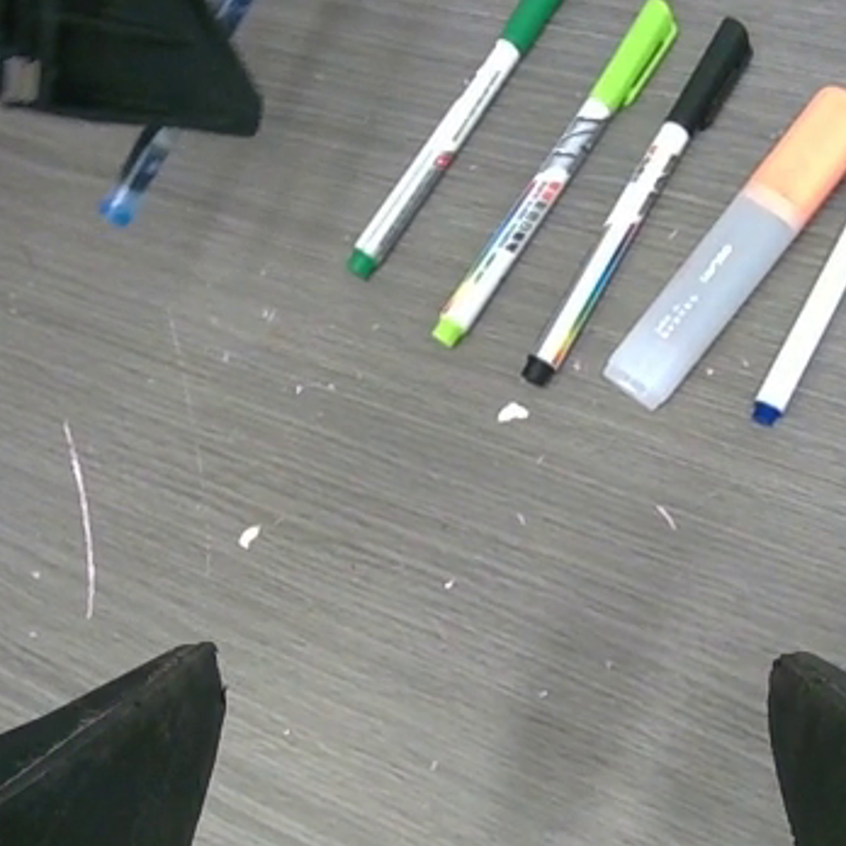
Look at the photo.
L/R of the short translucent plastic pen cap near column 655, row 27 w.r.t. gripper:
right
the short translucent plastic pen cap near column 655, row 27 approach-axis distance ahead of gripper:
0.268 metres
